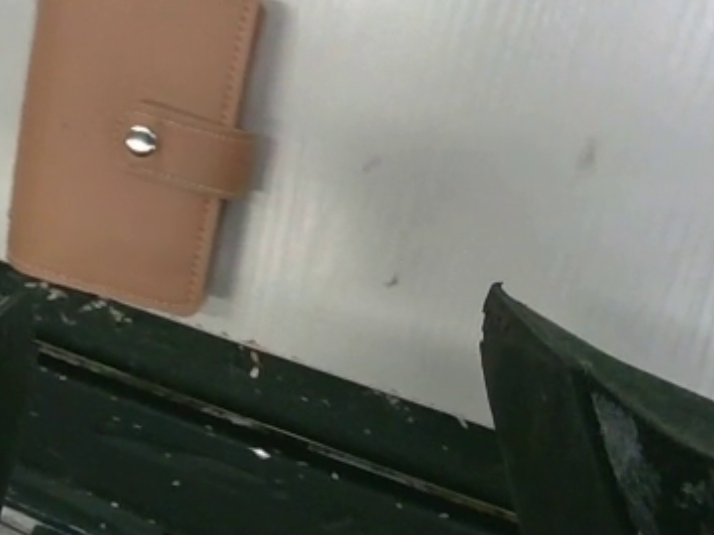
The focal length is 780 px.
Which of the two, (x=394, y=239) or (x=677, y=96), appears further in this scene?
(x=394, y=239)

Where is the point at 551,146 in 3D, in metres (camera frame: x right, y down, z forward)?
(0.054, -0.034, 0.223)

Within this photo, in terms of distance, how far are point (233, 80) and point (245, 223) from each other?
4.8cm

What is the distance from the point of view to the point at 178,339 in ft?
0.88

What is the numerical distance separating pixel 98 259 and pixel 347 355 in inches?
3.38

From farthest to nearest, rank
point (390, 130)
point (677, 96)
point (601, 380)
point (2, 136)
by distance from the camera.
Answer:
1. point (2, 136)
2. point (390, 130)
3. point (677, 96)
4. point (601, 380)

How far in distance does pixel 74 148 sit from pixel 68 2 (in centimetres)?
4.5

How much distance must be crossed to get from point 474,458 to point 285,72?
13.5cm

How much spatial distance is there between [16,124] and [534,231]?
18.0 centimetres

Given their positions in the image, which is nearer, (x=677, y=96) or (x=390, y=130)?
(x=677, y=96)

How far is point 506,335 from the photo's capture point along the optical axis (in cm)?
13.8

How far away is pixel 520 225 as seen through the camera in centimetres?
23.0

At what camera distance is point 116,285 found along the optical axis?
0.25m

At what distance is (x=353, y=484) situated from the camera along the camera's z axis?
262mm

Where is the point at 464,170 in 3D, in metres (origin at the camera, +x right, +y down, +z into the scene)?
(0.031, -0.029, 0.231)

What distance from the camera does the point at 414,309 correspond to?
0.24 metres

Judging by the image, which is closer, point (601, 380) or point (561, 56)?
point (601, 380)

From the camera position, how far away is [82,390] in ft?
0.93

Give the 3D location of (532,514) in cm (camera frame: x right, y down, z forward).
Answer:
(2.7, 3.8, 12.8)

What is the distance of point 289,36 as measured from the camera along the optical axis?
0.772 ft

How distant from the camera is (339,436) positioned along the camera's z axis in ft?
0.89

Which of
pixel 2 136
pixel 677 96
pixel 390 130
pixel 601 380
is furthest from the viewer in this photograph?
pixel 2 136
